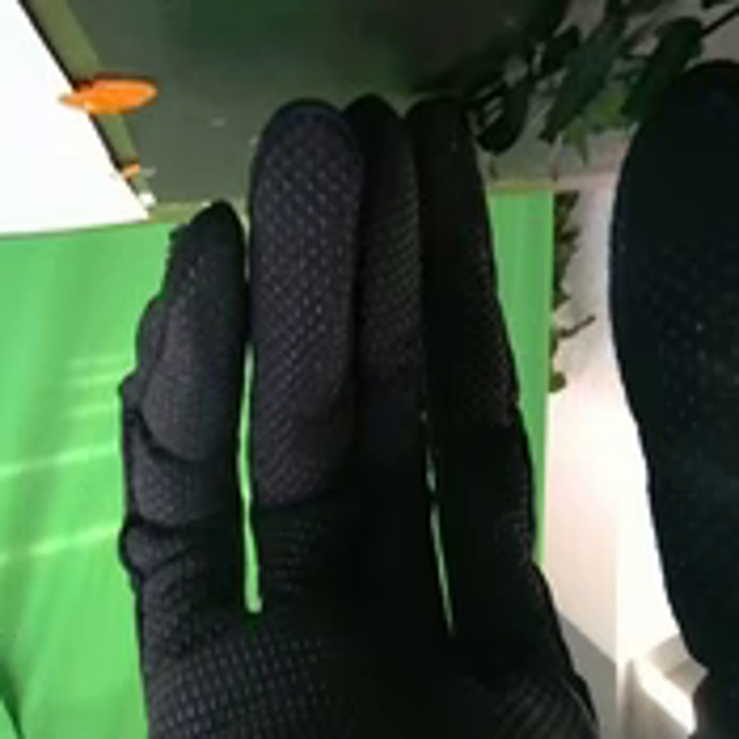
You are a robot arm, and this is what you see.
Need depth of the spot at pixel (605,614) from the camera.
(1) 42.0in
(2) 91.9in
2
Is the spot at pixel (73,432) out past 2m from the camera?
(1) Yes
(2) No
2
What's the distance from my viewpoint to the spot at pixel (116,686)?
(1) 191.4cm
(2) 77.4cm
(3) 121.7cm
3
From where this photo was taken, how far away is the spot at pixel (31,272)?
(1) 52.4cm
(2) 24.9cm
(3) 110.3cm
3
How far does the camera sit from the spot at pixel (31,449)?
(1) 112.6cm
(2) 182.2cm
1
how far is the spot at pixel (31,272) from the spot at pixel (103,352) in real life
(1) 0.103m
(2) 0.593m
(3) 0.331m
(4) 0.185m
4
